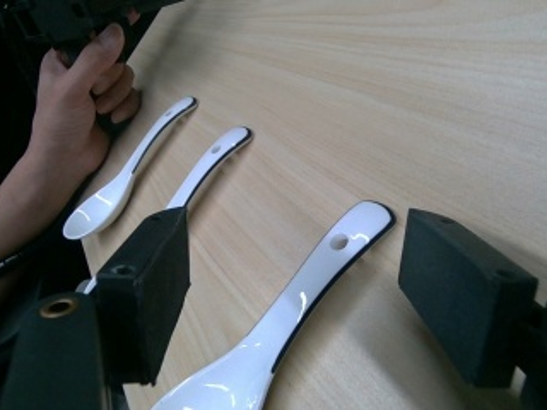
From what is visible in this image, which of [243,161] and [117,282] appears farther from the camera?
[243,161]

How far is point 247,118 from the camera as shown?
21.3 centimetres

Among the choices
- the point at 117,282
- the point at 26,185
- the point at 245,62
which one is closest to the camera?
the point at 117,282

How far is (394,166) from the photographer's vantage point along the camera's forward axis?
14.0 cm

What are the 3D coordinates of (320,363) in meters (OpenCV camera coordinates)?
(0.016, 0.054, 0.127)

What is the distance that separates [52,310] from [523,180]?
0.408ft

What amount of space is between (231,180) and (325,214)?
6.7 centimetres

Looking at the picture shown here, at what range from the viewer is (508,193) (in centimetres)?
11.2

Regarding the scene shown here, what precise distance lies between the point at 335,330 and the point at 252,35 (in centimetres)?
20.2

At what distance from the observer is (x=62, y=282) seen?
31.5cm

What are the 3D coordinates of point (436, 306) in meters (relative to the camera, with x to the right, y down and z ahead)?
(0.035, 0.022, 0.082)

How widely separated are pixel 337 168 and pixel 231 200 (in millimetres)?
62

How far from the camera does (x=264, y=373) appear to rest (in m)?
0.127

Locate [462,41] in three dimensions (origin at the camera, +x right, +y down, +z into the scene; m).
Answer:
(0.071, -0.062, 0.142)

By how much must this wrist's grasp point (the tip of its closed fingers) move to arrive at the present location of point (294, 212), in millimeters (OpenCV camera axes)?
(5, -3, 49)

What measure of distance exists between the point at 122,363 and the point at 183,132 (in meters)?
0.204

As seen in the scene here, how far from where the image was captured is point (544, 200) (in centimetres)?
10.5

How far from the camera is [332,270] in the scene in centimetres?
12.8

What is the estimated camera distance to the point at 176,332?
17.9 centimetres

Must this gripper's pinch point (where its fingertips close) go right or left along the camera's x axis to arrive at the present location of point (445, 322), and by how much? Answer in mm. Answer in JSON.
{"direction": "right", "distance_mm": 32}

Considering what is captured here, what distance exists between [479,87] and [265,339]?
0.115 m

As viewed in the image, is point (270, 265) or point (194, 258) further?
point (194, 258)

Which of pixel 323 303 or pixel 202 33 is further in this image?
pixel 202 33

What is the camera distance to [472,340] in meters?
0.070

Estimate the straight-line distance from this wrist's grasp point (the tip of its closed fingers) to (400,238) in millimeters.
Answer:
41

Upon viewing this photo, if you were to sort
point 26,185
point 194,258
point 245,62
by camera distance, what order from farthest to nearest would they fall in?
1. point 26,185
2. point 245,62
3. point 194,258

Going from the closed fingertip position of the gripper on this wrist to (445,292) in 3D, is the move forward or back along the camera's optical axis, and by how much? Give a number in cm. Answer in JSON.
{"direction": "back", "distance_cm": 3.4}
